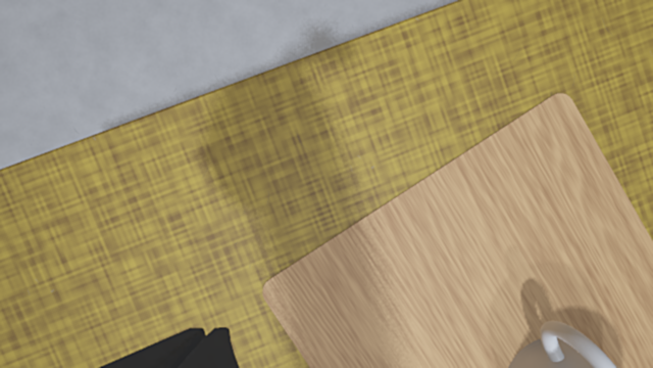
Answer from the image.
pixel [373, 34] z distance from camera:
27.5 centimeters
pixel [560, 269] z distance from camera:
29.1 centimeters
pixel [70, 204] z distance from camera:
26.7 centimeters
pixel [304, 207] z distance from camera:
27.8 centimeters
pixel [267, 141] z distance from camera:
27.4 centimeters
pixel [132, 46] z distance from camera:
83.7 centimeters
